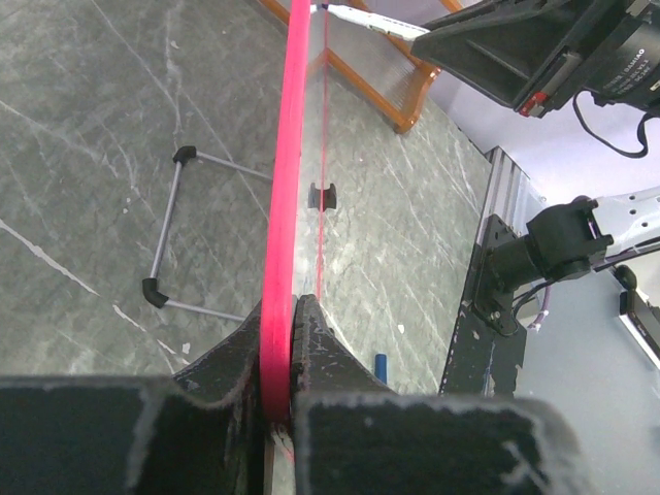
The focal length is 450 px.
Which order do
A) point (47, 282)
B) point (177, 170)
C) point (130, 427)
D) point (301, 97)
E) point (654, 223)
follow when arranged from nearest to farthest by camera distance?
1. point (130, 427)
2. point (301, 97)
3. point (47, 282)
4. point (177, 170)
5. point (654, 223)

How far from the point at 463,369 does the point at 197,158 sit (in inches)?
14.84

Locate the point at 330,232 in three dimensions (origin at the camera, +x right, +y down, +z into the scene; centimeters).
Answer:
(0.0, -1.6, 48.2)

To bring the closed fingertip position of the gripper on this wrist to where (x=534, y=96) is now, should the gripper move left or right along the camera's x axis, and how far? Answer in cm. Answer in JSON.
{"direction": "right", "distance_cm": 14.7}

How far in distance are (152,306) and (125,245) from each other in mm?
52

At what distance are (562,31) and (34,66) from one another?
1.259ft

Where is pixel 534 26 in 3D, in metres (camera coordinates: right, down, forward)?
(0.122, -0.132, 0.271)

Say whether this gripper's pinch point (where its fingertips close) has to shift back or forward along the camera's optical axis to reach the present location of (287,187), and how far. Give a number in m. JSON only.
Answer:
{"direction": "back", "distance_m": 0.045}

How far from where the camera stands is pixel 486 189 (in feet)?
2.419

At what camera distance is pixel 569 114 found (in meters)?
0.753

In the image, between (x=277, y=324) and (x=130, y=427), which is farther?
(x=277, y=324)

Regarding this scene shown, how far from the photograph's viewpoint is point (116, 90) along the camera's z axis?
0.383 metres

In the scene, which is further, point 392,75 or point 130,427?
point 392,75

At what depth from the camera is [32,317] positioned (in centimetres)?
28.2

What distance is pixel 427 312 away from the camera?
1.738 ft

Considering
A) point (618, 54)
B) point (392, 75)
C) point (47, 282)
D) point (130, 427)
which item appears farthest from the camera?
point (392, 75)

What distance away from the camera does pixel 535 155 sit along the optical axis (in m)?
0.822

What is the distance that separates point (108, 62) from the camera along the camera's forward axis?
0.389 meters

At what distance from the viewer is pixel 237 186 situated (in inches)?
16.80

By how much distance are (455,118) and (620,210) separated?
1.211ft

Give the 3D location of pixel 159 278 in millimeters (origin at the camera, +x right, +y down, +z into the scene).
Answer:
(-135, 25, 345)

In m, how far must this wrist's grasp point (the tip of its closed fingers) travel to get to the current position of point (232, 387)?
0.075

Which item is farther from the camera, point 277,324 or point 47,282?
point 47,282

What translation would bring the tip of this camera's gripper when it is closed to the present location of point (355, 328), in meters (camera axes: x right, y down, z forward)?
(0.039, 0.063, 0.303)

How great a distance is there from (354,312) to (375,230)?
0.116 meters

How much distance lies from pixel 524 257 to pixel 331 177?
0.903 ft

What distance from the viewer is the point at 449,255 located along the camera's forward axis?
0.602m
